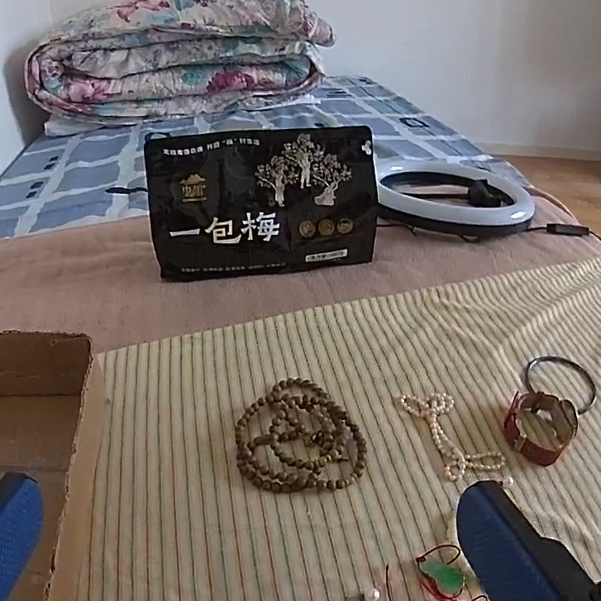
Q: If the image is split into two equal columns numbered 0 and 1 from the left, which holds the brown-strap watch, column 1 or column 0?
A: column 1
Q: Moving the brown-strap watch away from the photo's centre by pulling: which side is the puller on, left or right?
A: right
